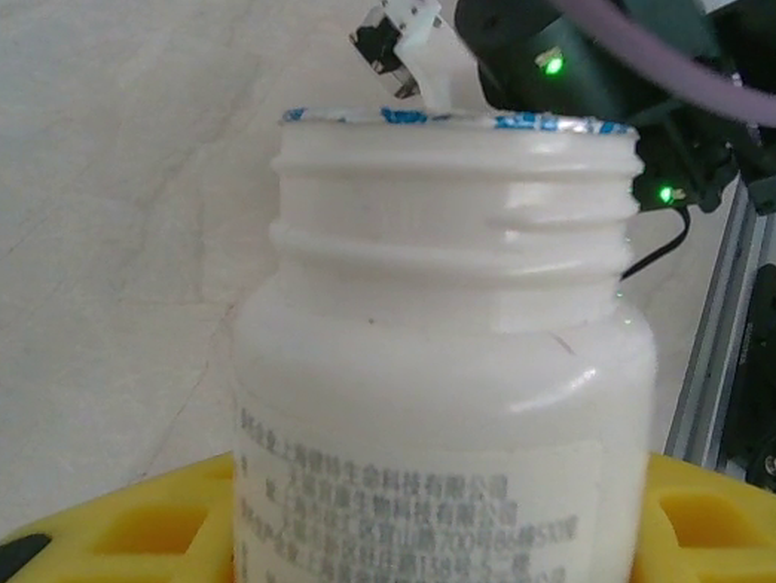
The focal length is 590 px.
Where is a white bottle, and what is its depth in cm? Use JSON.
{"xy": [440, 381], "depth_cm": 4.9}
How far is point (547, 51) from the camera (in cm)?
17.7
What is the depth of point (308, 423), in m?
0.052
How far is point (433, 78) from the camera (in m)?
0.274
